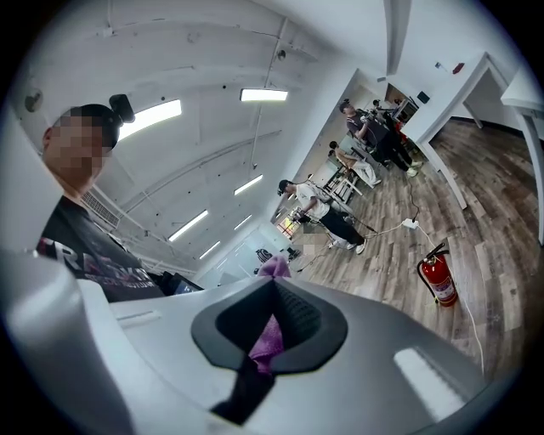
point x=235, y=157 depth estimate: 141.4 in.
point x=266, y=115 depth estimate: 114.6 in.
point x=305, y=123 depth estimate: 128.9 in.
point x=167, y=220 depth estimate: 120.4 in.
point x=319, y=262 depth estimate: 100.2 in.
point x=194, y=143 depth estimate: 81.9 in.
